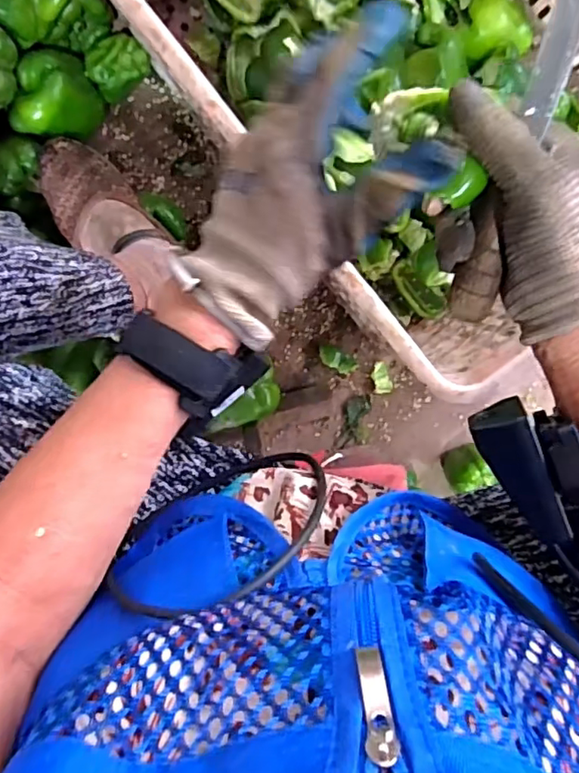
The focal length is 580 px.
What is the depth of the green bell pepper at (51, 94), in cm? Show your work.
Opposite edges: (9, 108), (106, 108)
Real span: about 10.5 cm
Apparent span = 106 - 9 = 97 px
Depth = focal length * real span / apparent span = 580 * 10.5 / 97 = 62.8 cm
